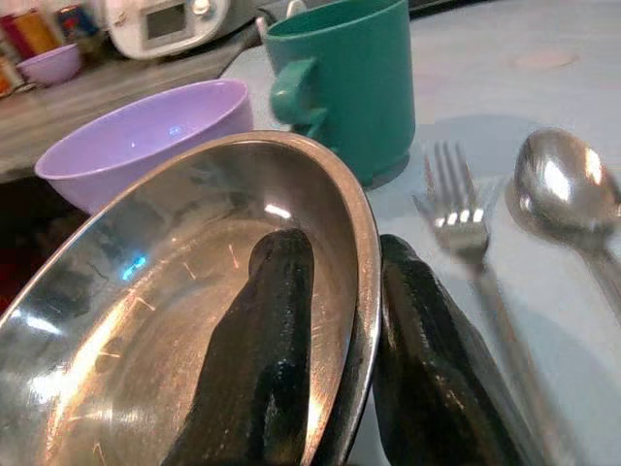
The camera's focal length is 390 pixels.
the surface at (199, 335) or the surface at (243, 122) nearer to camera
the surface at (199, 335)
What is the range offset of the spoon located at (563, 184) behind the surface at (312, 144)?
around 3.7 centimetres
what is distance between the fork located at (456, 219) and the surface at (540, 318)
around 5.9 centimetres
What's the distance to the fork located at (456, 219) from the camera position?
around 18.2 centimetres
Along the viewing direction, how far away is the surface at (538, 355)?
around 12.7 centimetres
